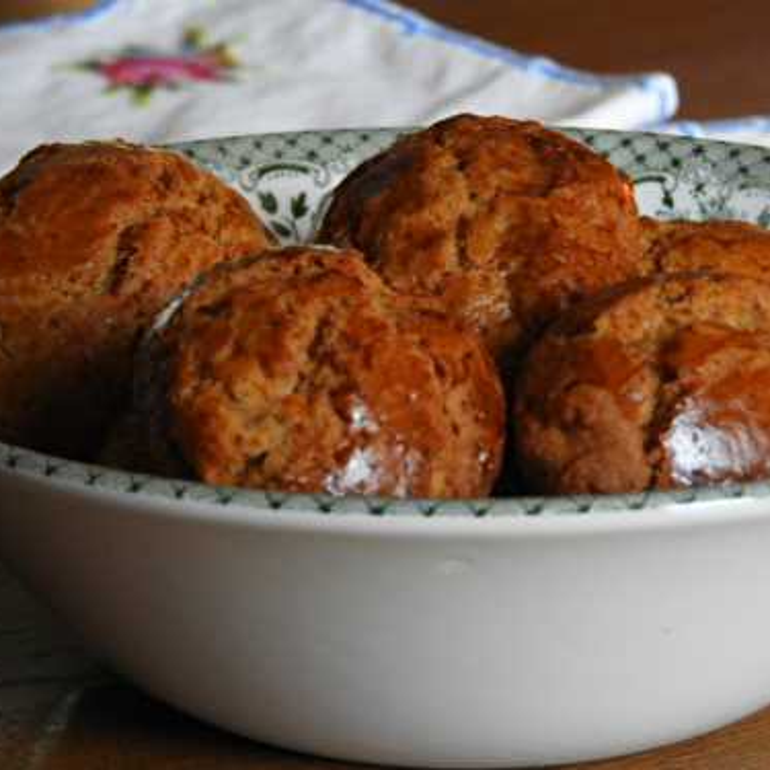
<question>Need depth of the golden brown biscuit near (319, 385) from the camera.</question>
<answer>Roughly 20 inches.</answer>
